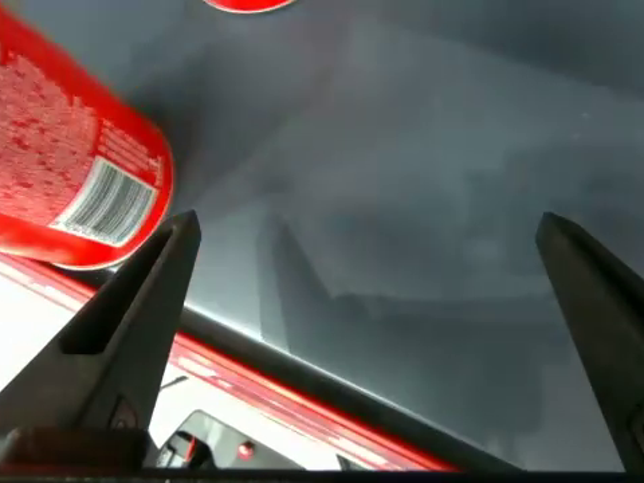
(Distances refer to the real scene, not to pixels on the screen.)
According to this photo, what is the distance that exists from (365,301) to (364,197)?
3.6cm

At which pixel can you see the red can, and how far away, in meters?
(26, 148), 0.108 meters

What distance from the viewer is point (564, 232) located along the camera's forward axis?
0.107 metres

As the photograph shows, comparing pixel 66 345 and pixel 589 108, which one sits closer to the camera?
pixel 66 345

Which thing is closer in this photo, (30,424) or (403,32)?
(30,424)

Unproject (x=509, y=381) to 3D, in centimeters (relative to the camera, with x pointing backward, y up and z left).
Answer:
(-13.7, -4.4, -5.9)

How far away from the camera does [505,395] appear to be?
13.6 cm

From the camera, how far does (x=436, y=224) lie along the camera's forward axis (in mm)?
150

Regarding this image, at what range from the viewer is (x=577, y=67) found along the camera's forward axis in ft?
0.512

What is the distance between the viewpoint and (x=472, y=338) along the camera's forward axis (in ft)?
0.462

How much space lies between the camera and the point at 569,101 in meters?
0.154

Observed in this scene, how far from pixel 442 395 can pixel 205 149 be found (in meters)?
0.121

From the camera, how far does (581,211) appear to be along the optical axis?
0.145m

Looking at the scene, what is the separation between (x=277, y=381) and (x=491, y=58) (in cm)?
13.9

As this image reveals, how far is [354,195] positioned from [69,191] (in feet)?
0.289

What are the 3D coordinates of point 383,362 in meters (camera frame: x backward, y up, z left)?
(-0.143, -0.040, -0.020)

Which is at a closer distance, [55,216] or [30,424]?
[30,424]

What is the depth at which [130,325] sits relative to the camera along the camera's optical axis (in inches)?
3.30
